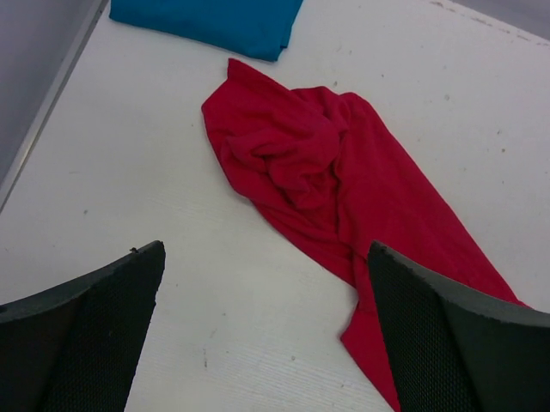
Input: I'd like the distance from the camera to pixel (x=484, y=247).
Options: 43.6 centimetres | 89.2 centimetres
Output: 43.6 centimetres
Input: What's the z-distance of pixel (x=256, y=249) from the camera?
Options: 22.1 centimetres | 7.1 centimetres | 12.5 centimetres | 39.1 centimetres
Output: 39.1 centimetres
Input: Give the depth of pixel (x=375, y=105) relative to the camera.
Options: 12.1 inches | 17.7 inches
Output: 17.7 inches
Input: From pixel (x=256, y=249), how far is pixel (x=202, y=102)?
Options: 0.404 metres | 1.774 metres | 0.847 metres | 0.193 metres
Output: 0.193 metres
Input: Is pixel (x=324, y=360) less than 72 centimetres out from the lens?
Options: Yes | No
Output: Yes
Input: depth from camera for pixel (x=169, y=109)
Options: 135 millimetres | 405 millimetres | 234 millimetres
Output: 405 millimetres
